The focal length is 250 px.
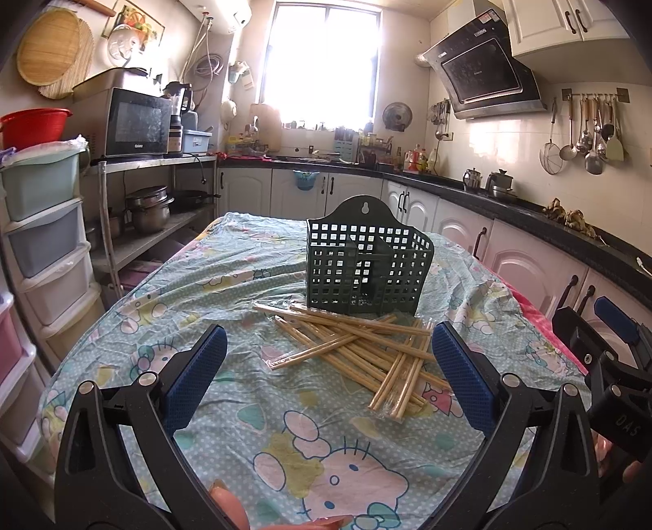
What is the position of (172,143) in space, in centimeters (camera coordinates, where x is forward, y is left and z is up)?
(101.7, 78.9, 59.9)

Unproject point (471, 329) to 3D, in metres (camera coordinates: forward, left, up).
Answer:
(0.338, -0.230, -0.110)

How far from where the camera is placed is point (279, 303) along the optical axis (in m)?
0.370

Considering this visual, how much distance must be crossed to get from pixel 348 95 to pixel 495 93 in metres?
1.483

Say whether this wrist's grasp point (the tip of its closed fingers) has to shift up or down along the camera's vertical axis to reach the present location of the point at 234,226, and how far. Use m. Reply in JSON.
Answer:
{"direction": "up", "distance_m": 0.133}

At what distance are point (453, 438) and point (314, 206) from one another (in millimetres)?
1776

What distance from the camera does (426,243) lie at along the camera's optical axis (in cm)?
35.7

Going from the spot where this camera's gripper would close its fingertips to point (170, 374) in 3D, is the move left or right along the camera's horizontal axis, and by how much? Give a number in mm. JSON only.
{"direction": "left", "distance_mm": 51}

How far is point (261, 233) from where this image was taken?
668 millimetres

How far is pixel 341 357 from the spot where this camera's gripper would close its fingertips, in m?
0.167

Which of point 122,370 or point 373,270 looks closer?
point 122,370

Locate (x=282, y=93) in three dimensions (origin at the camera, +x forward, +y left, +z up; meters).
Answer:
(2.033, 0.416, 1.611)

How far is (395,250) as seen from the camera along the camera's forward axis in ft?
1.086

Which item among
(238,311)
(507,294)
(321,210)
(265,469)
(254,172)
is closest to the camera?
(265,469)

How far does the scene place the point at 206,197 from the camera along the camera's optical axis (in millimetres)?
1492

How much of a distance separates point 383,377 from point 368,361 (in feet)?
0.109

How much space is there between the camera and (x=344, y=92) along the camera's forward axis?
207.0 centimetres

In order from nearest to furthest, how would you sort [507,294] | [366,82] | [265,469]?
[265,469]
[507,294]
[366,82]

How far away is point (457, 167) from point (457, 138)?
0.252m

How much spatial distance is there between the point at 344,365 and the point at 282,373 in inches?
2.75

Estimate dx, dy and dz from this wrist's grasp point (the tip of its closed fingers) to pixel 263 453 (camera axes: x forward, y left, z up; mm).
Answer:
(26, 50, -123)

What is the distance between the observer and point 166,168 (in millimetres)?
1505

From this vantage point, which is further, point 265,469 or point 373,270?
point 373,270

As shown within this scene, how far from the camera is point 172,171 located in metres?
1.577

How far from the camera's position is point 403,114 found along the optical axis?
6.775 ft

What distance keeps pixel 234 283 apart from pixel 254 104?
7.194ft

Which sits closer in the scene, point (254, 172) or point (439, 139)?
point (254, 172)
